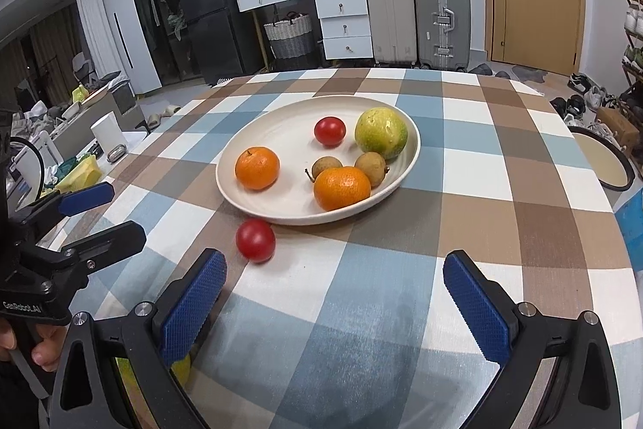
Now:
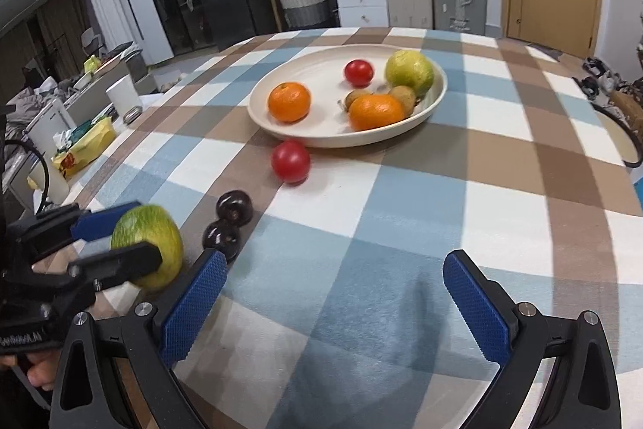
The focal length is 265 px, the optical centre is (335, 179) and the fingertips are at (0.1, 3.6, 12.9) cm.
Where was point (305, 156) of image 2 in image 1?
[270, 236]
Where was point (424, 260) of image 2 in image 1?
[389, 348]
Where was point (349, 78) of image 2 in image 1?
[320, 138]
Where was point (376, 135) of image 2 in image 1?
[341, 213]
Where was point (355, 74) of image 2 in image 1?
[325, 134]
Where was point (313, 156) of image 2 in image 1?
[278, 233]
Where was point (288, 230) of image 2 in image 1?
[253, 310]
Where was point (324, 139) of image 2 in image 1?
[289, 219]
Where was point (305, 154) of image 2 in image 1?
[270, 233]
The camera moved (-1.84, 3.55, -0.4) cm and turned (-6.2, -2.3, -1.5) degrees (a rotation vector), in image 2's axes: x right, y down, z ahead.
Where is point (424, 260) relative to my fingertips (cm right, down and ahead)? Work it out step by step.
Match in image 1: (389, 348)
Lens distortion: too large to triangulate
Depth ≈ 13.6 cm
Right of the camera ≈ 5.0 cm
Down from the camera ≈ 4.5 cm
Offset = (right, down, depth) − fingertips = (5.0, 4.5, 13.6) − (0.1, 3.6, 12.9) = (4.9, 0.9, 0.7) cm
Between the fingers? maybe
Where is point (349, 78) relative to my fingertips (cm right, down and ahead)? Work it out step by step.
Match in image 1: (320, 138)
Lens distortion: too large to triangulate
Depth ≈ 26.7 cm
Right of the camera ≈ 1.6 cm
Down from the camera ≈ -10.7 cm
Offset = (right, down, depth) − fingertips = (1.6, -10.7, 26.7) − (0.1, 3.6, 12.9) = (1.5, -14.3, 13.8) cm
Between the fingers? no
